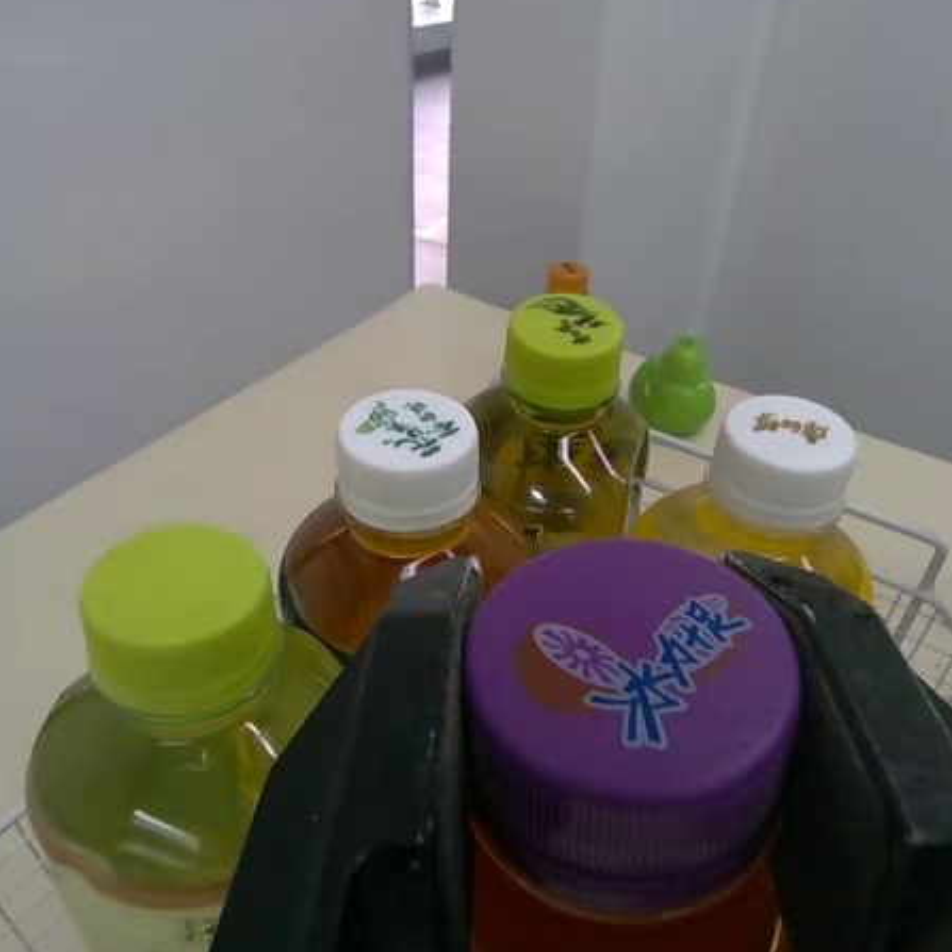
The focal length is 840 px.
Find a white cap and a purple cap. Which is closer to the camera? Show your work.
White cap: pixel (405, 444), depth ≈ 17.6 cm
Purple cap: pixel (633, 674), depth ≈ 7.3 cm
Comparison: 7.3 < 17.6
Closer to the camera: purple cap
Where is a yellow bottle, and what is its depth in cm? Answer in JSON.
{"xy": [769, 497], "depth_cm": 18.4}
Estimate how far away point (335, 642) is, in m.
0.19
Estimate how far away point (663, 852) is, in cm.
6.6
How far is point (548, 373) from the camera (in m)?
0.22
